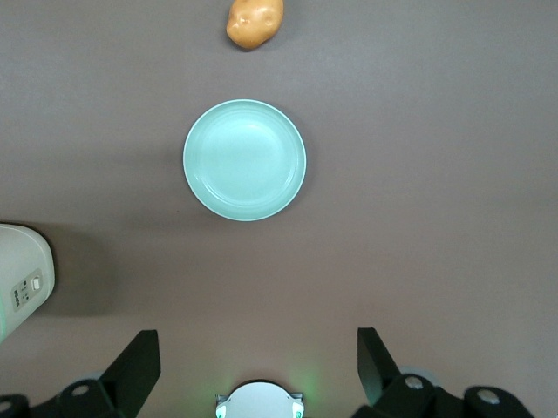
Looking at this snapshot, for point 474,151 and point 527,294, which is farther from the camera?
point 527,294

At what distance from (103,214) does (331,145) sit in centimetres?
41.4

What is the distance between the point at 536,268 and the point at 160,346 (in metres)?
0.763

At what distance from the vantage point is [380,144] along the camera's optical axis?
56.7cm

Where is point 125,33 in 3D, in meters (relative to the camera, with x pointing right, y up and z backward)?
(-0.238, 0.266, -0.501)

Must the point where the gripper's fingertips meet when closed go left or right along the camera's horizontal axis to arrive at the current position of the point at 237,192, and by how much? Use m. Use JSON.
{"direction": "left", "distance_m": 0.067}

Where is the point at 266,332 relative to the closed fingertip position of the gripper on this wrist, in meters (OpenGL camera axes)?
(-0.023, -0.194, -0.519)

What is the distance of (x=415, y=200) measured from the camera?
1.970 ft

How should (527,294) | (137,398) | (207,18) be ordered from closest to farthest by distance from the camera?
(137,398)
(207,18)
(527,294)

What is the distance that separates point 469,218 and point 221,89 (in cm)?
49.5

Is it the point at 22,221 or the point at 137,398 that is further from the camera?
the point at 22,221

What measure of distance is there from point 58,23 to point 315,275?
0.581 m

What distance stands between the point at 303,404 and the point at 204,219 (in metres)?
0.473

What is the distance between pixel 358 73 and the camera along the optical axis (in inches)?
20.90

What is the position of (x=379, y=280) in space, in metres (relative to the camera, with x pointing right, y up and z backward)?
(0.187, -0.138, -0.648)

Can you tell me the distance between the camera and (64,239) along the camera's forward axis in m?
0.598

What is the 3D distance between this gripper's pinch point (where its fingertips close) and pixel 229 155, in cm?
43.1

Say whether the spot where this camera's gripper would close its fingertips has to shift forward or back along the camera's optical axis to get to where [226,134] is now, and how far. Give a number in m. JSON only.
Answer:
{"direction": "forward", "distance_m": 0.389}

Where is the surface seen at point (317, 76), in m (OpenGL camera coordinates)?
(0.055, 0.211, -0.530)

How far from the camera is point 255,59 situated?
51.9 cm

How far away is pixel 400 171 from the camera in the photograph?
58.3 centimetres

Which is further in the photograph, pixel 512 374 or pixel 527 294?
pixel 512 374

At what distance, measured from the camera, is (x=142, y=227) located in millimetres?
596

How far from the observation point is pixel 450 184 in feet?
1.946

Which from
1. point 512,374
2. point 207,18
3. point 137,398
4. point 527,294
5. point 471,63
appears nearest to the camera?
point 137,398

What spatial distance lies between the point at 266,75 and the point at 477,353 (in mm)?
706

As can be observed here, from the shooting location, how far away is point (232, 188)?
22.51 inches
